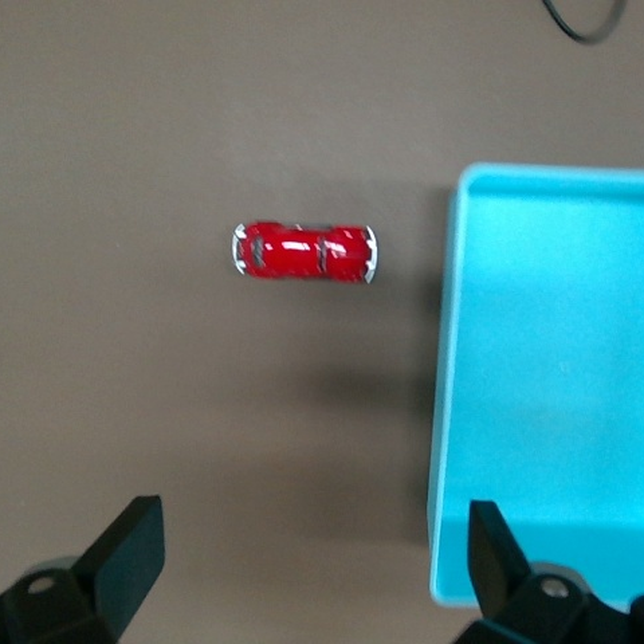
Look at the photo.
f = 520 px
<question>Determine how far the end effector tips are from the toy. (Use 'null' if it's out of view.)</question>
<answer>261 millimeters</answer>
<question>Where in the image do you see the box, and how far from the camera (in millimeters)? (Use 'null' if it's out of view.)</question>
<answer>(x=593, y=388), 459 millimeters</answer>
